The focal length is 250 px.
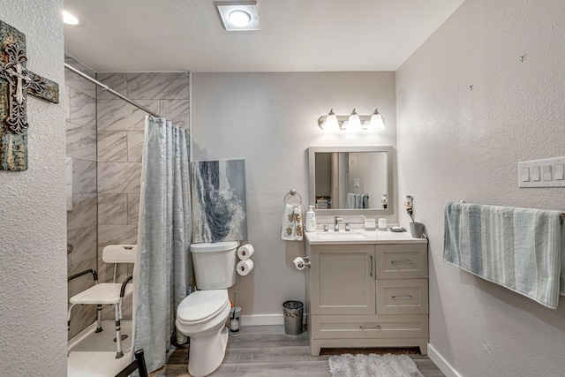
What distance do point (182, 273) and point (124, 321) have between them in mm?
950

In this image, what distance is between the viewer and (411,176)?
84.9 inches

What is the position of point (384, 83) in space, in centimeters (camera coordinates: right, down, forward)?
(98, -101, 242)

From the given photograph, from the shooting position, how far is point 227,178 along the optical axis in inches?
92.4

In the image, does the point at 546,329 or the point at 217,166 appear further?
the point at 217,166

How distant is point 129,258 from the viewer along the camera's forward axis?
2.21 meters

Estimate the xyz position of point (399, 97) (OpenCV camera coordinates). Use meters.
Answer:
(1.10, -0.85, 2.36)

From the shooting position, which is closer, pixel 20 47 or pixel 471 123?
pixel 20 47

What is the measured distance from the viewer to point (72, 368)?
5.89ft

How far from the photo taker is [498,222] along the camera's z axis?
1.22m

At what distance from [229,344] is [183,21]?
2467 mm

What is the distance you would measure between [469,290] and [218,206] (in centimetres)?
195

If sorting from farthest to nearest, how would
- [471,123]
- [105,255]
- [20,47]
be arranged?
[105,255]
[471,123]
[20,47]

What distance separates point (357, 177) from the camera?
2.43 m

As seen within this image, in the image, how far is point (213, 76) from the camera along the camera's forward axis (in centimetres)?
241

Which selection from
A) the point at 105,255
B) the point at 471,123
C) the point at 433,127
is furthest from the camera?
the point at 105,255

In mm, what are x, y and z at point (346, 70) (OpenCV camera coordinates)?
(609, -1126, 2395)

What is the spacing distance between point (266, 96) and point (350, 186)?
119 centimetres

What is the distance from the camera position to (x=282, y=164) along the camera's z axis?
242 cm

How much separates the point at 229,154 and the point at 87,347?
1962mm

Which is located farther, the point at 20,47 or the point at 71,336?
the point at 71,336

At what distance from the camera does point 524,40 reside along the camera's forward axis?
44.9 inches

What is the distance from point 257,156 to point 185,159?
2.11 ft
